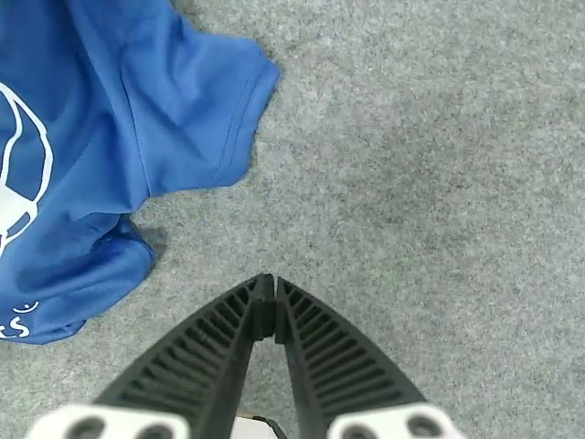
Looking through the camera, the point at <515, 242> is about 27.6 cm away.
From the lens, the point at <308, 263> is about 26.8 cm away.
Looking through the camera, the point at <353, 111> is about 27.3 cm away.
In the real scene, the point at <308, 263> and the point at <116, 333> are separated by 12.7 cm, point to point.
